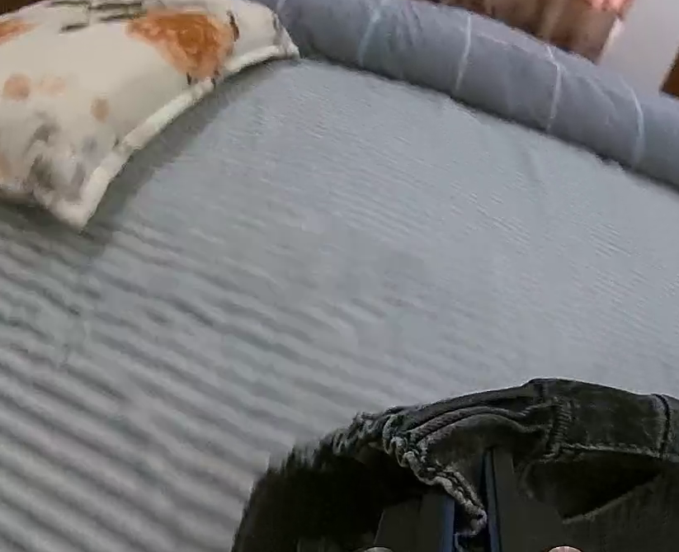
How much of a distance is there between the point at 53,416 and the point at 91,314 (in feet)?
0.266

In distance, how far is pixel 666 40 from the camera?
2690mm

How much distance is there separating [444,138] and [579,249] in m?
0.270

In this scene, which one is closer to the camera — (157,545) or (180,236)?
(157,545)

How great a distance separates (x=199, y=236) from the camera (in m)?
0.404

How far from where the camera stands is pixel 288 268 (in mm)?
396

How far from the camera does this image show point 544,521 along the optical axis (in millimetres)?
76

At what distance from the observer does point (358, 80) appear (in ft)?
2.782

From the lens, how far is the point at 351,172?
1.803 feet

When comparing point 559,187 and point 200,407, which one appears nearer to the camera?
point 200,407

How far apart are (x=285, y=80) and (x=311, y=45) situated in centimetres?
18.4

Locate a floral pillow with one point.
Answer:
(52,91)

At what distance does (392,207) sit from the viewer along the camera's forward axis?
0.507 m

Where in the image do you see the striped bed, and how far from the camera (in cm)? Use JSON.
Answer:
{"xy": [217, 297], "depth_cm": 35.3}

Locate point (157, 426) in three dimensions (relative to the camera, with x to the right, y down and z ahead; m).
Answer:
(-0.106, 0.080, 0.264)

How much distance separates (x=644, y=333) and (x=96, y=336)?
1.580 ft

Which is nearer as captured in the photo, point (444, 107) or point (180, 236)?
point (180, 236)

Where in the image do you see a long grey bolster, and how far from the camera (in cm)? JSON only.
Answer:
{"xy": [547, 74], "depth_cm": 86.6}

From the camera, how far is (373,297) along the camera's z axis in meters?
0.391

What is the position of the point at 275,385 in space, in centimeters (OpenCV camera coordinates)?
(-4.1, 6.6, 30.6)
